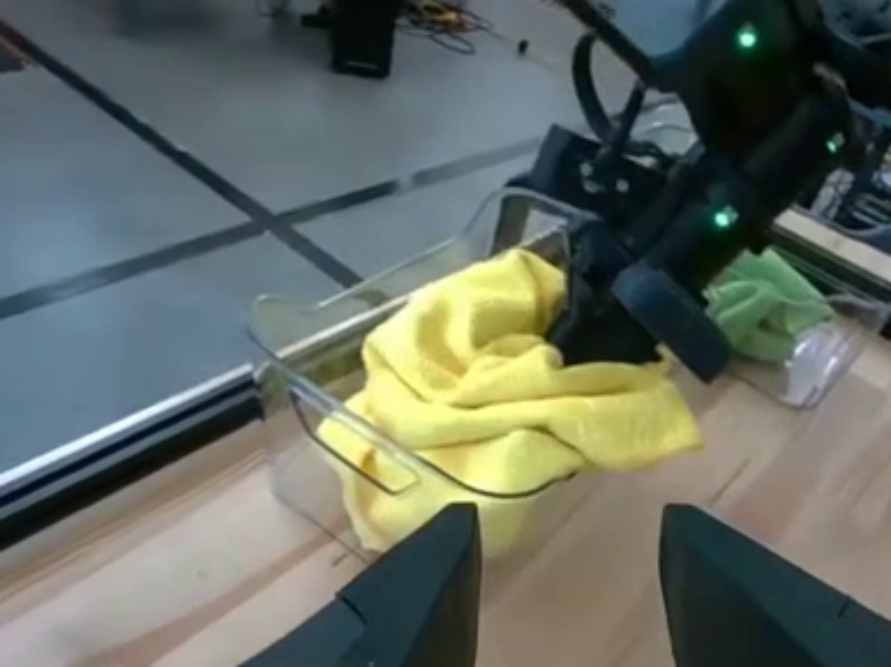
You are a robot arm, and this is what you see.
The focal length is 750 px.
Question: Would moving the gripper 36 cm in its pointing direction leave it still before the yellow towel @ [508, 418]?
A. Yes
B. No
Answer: B

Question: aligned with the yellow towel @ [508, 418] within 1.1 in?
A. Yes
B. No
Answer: B

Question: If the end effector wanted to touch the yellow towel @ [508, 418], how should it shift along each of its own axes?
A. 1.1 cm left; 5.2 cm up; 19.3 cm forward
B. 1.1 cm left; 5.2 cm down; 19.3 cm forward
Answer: B

